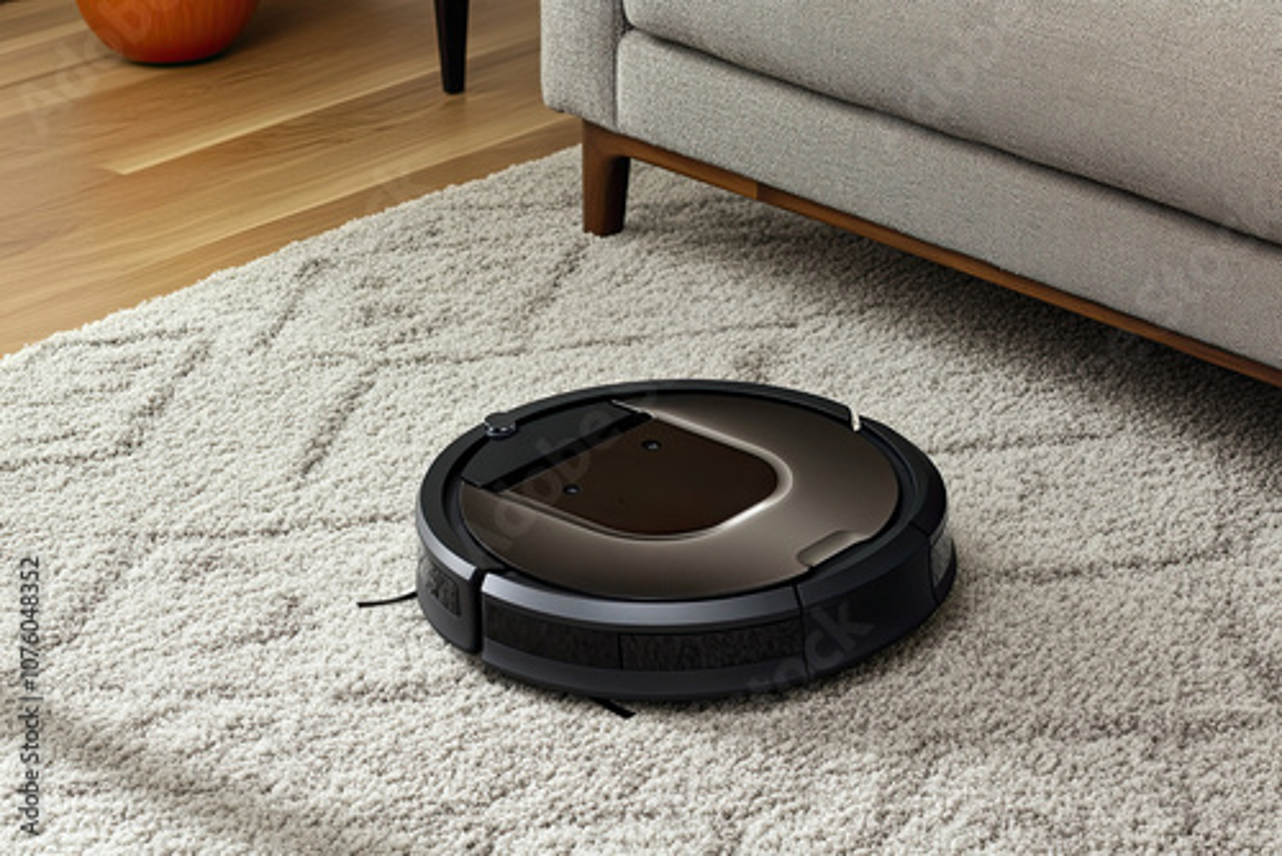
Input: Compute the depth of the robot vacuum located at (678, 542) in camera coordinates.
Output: 1.82 meters
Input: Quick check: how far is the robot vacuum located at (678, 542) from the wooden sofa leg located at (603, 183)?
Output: 0.76 meters
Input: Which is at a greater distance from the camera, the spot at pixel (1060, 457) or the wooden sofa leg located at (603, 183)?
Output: The wooden sofa leg located at (603, 183)
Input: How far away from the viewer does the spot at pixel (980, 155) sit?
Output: 2.15 meters
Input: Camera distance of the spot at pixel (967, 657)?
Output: 1.85 meters
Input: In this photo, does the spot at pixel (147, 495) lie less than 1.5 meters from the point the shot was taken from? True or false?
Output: False
